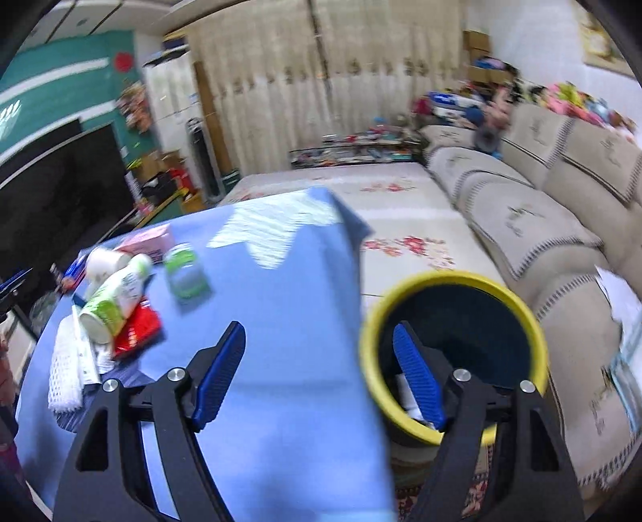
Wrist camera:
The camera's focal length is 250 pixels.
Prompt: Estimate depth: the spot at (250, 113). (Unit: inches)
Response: Roughly 90.1 in.

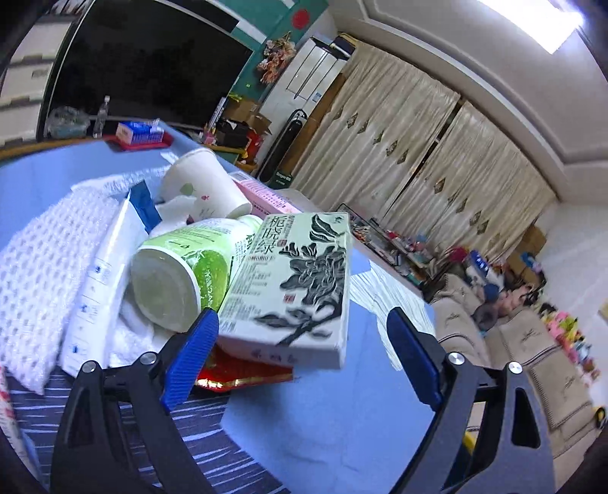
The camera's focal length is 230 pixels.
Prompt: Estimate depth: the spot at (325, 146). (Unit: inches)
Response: Roughly 102.0 in.

